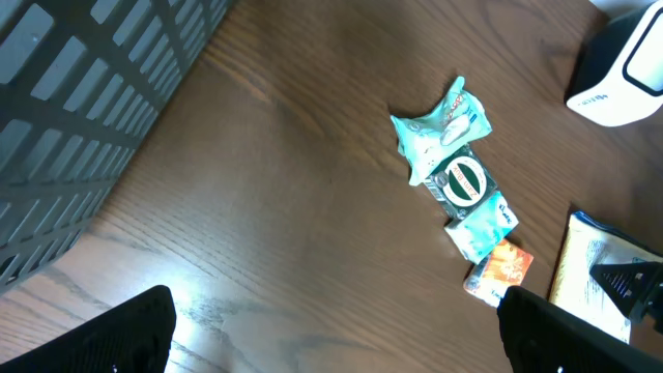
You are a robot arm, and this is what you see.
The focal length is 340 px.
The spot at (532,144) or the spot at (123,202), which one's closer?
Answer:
spot at (123,202)
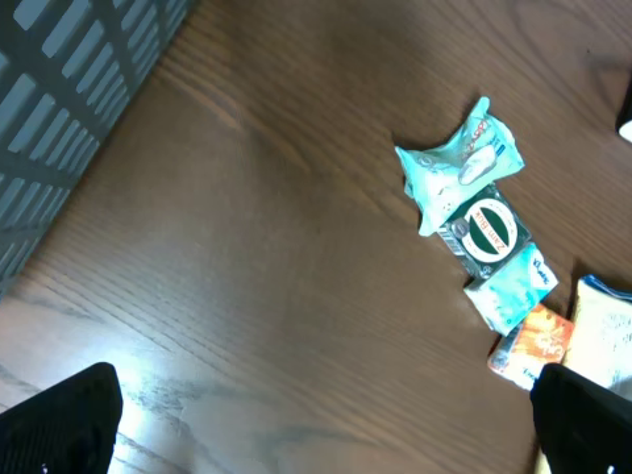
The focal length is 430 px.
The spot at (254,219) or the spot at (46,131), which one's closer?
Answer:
spot at (46,131)
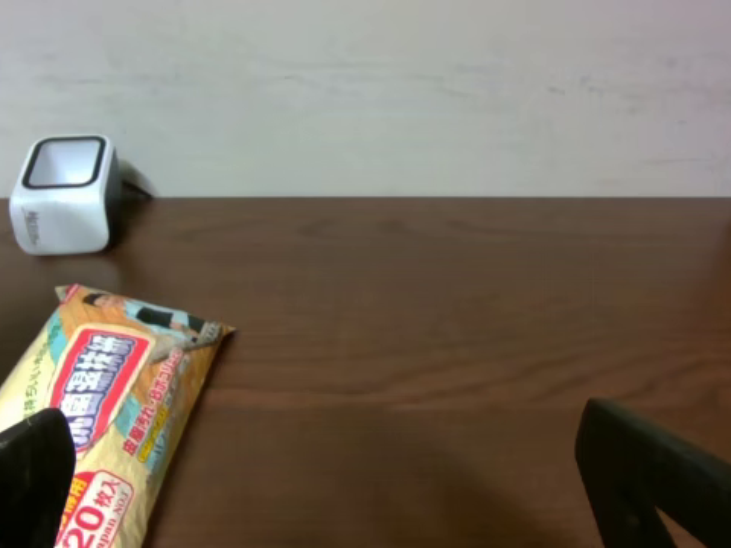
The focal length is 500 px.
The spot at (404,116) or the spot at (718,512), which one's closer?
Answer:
spot at (718,512)
